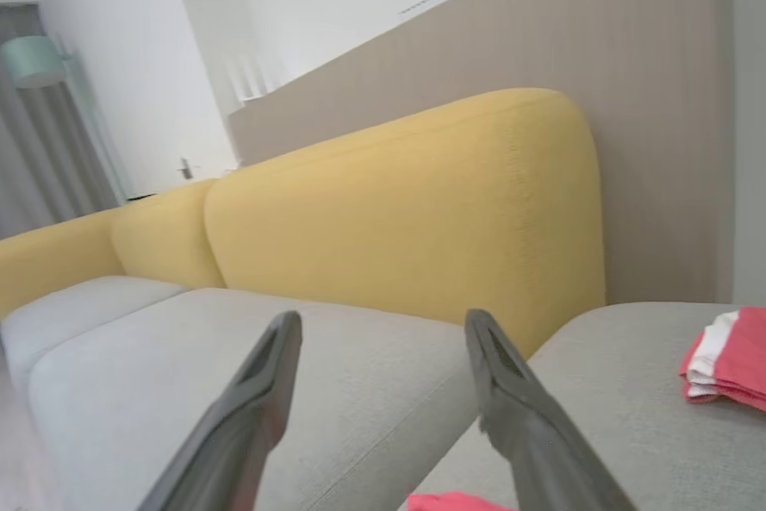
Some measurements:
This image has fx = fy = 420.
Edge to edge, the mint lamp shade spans 28 cm.
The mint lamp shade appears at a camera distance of 219 cm.
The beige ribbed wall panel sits 69 cm from the camera.
